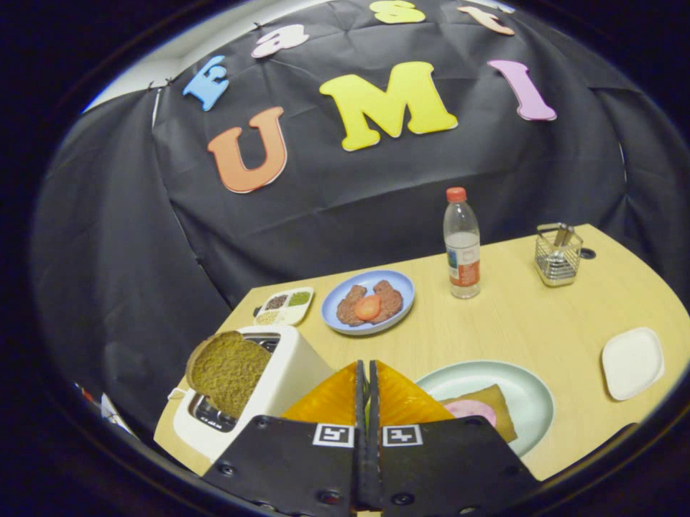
<question>So how much further back is the tomato slice near (368, 307) than the pale green plate near (530, 395), then?</question>
<answer>30.2 cm</answer>
<question>Looking at this photo, what's the depth of point (384, 240)?</question>
<answer>74.1 cm</answer>
<question>The white toaster near (279, 391) — depth?</question>
<answer>16.2 cm</answer>
<question>Find the distance between point (430, 245) and the camera.</question>
<answer>71.6 cm</answer>
<question>Please give distance of the pink slice near (473, 411) from the white toaster near (279, 391).</question>
<answer>21.0 cm</answer>
<question>What's the depth of the table near (523, 323) in this frame?</question>
<answer>28.6 cm</answer>
<question>Is point (467, 182) less than 37 cm away from where the picture was taken? Return a boolean.</question>
<answer>false</answer>
